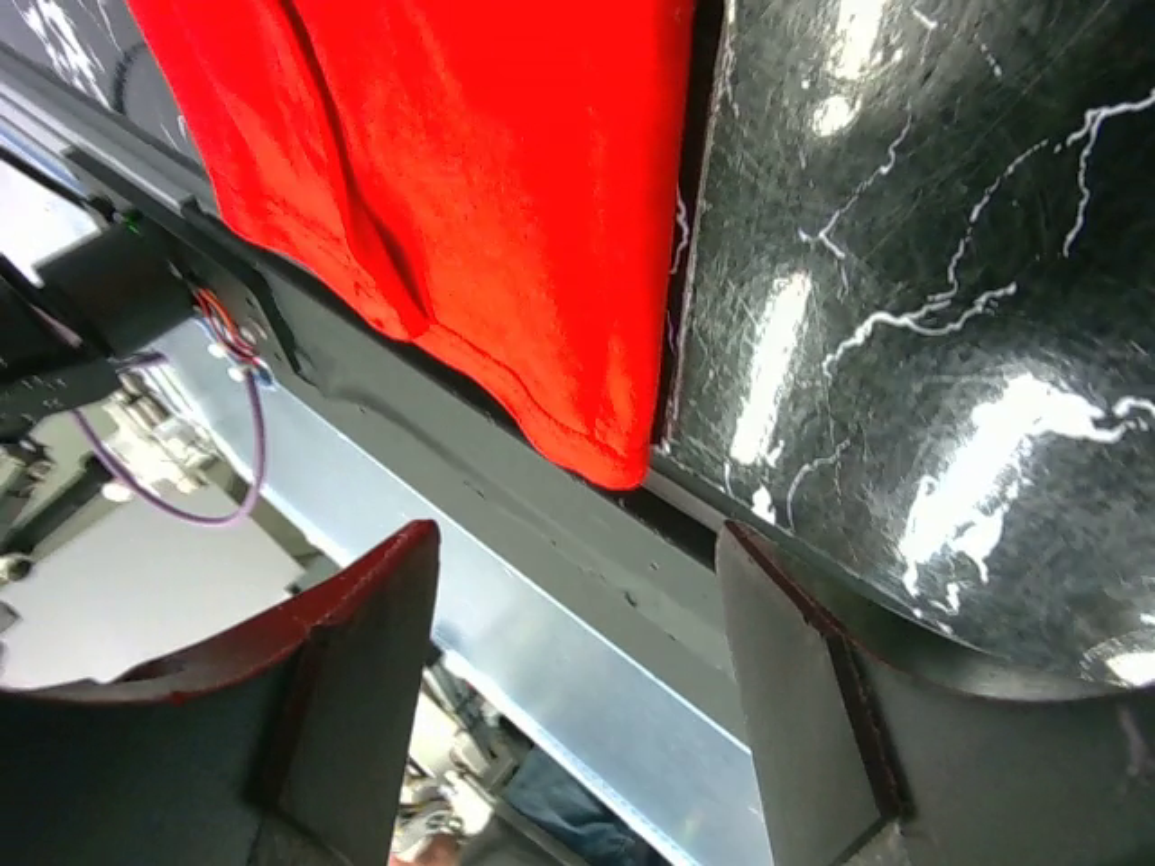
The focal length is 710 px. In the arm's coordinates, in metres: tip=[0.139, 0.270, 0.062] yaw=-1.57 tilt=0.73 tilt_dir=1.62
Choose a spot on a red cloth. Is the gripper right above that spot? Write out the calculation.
Red cloth: at (462, 163)
Going straight down, the gripper lands at: (722, 389)
Error right in the picture ≈ -0.075 m
Error up in the picture ≈ 0.036 m
Picture right, in the arm's axes = (cos(yaw), sin(yaw)) = (cos(-1.57), sin(-1.57)) = (0.001, -1.000)
Picture up, in the arm's axes = (-sin(yaw), cos(yaw)) = (1.000, 0.001)
Move = error right × picture right + error up × picture up = -0.075 × (0.001, -1.000) + 0.036 × (1.000, 0.001) = (0.036, 0.075) m
Target = tip + move = (0.139, 0.270) + (0.036, 0.075) = (0.175, 0.345) m
Distance to move = √(0.036² + 0.075²) = 0.083 m
Lined up (within 0.02 m)? 0.083 ≥ 0.02, so no
